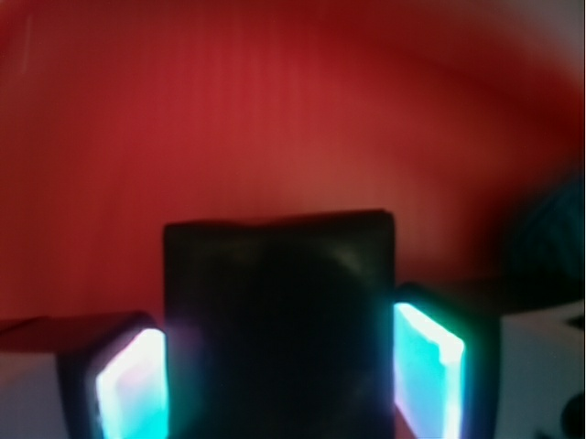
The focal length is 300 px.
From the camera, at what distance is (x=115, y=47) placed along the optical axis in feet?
0.325

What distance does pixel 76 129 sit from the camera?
0.325 ft

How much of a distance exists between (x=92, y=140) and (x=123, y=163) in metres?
0.014

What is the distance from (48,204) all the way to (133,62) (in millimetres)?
56

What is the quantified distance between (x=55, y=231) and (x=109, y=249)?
0.067 ft

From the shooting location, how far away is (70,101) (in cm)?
9.9

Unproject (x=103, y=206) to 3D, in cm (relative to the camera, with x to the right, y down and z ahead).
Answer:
(-5.9, -0.6, 9.9)

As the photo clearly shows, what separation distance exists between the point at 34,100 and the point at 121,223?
55 millimetres

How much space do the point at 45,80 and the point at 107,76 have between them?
0.079 ft

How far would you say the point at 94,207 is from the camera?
99 mm

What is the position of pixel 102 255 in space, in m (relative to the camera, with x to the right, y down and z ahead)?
(-0.059, 0.011, 0.099)

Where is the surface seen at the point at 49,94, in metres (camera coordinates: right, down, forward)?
(-0.080, -0.045, 0.099)

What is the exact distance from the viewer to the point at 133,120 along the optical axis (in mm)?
99

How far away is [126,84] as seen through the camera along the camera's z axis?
99mm

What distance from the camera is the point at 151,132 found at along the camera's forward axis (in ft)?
0.325

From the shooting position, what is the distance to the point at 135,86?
99mm

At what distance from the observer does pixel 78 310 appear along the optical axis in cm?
9.8

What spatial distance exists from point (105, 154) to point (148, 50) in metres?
0.038
